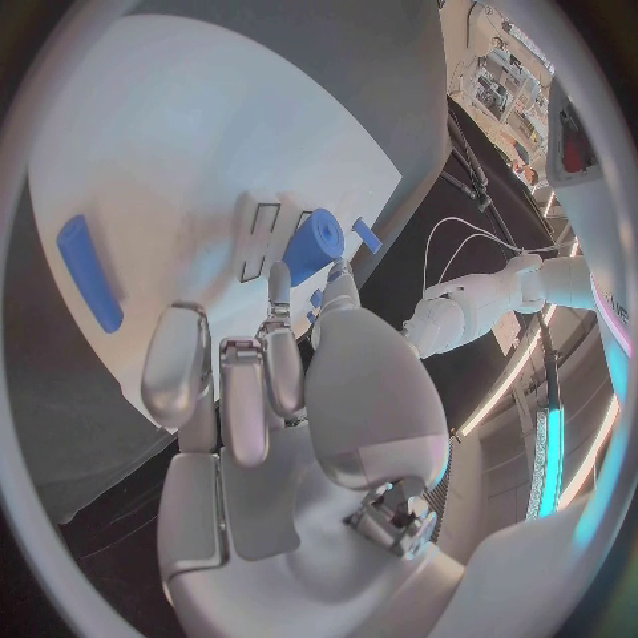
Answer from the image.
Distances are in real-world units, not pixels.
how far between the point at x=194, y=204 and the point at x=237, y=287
They're about 7.7 cm apart.
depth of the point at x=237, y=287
It's 14.5 cm away.
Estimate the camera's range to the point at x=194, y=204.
I'd say 7.3 cm.
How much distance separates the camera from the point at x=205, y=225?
Maybe 8.6 cm.
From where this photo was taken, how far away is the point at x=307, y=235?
Around 11.8 cm.
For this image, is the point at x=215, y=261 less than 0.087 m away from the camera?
Nope
